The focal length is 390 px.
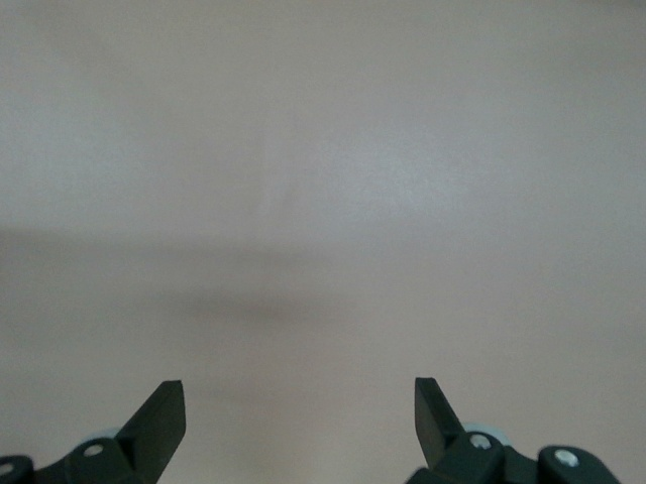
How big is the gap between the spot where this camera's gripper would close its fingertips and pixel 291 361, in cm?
47.5

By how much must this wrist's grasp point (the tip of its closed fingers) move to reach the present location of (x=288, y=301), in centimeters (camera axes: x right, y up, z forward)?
(-4.7, -3.1, 44.6)

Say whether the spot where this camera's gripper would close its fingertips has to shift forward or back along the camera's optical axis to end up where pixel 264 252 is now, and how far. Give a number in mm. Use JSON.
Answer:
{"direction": "forward", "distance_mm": 440}

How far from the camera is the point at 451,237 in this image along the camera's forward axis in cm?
59.4

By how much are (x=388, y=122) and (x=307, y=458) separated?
0.548m

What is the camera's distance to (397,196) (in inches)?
23.23

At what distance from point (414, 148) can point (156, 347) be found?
0.508 meters

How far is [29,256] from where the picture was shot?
613mm

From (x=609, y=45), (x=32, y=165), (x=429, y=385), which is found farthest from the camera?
(x=32, y=165)

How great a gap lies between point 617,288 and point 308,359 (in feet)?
1.605

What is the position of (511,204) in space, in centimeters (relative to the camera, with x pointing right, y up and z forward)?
(28.0, 6.0, 58.7)

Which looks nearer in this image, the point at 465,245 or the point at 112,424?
the point at 465,245

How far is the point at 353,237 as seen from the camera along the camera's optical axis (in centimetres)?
59.7

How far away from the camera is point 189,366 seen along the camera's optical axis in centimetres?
62.4

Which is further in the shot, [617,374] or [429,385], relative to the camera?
[617,374]

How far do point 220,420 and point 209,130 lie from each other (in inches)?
18.17

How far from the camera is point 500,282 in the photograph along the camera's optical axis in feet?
1.962

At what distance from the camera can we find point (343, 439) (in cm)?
62.9

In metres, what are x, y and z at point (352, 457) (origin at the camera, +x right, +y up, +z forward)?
(0.044, -0.348, 0.632)

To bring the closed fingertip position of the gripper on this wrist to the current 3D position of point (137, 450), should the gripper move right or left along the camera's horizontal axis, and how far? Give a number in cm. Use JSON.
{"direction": "left", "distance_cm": 4.5}

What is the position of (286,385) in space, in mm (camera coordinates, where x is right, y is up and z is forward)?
(-63, -227, 623)

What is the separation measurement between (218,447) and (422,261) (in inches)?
17.61

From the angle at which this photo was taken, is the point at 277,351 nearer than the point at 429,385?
No

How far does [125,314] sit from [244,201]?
26.4 centimetres

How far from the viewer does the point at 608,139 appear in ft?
1.879

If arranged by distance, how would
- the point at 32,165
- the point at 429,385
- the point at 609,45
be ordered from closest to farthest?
the point at 429,385
the point at 609,45
the point at 32,165

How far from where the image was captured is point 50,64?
58.5 cm
